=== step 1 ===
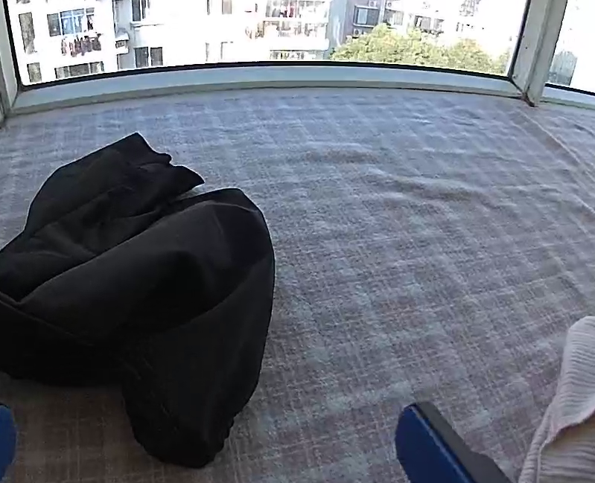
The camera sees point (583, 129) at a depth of 77 cm.
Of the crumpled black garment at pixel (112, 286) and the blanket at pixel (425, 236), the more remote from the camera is the blanket.
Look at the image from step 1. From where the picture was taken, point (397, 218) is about 44 cm away.
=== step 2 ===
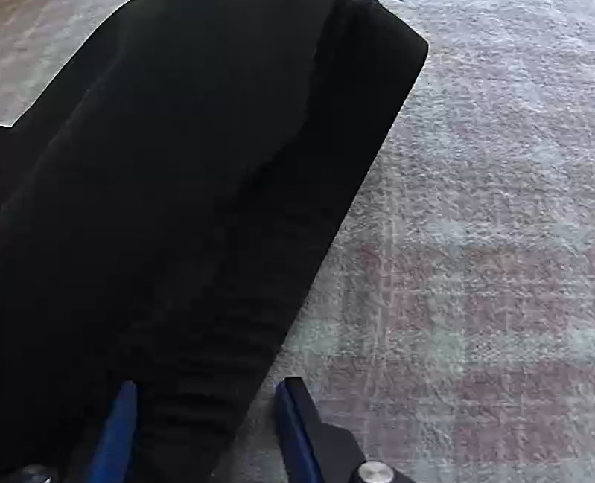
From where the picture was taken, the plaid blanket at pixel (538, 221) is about 16 cm away.
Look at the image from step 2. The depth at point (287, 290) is 14 cm.
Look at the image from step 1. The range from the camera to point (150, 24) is 54 cm.
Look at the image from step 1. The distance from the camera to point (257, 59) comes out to 63 cm.
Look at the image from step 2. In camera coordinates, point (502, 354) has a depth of 14 cm.
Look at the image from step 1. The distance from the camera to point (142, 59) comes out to 57 cm.
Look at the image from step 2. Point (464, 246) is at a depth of 16 cm.
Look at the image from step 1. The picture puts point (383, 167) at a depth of 51 cm.
